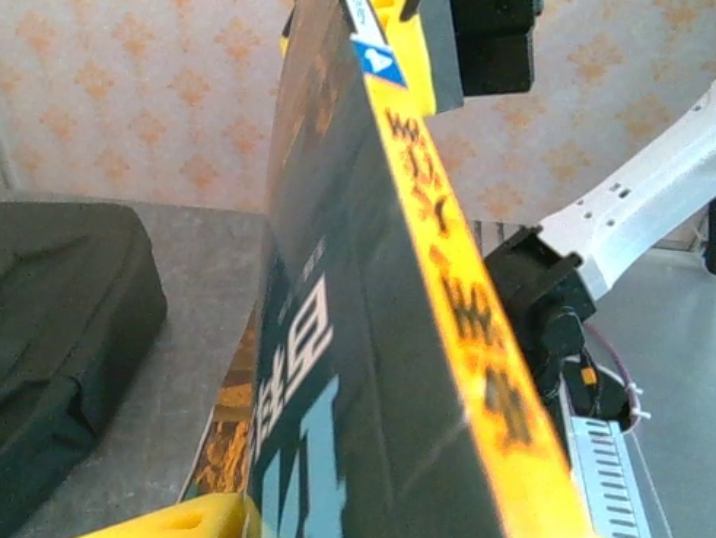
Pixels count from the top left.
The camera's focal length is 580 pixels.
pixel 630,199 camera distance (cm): 44.9
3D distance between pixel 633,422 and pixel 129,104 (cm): 72.0
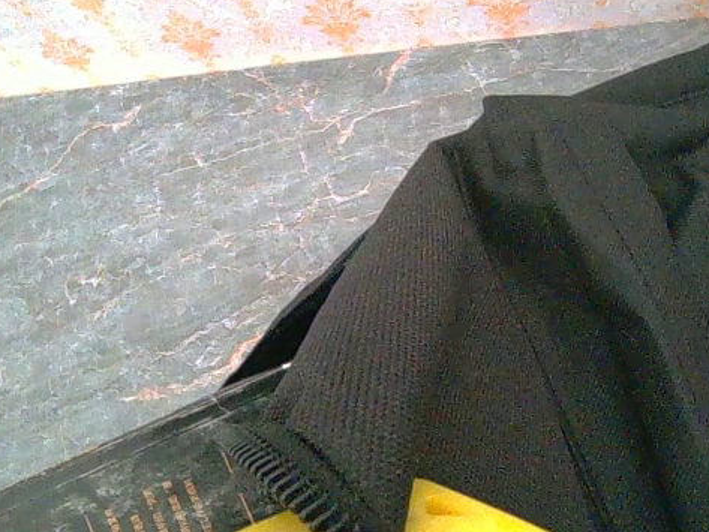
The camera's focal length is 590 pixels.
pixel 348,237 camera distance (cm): 45.4
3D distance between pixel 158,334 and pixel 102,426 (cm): 8.0
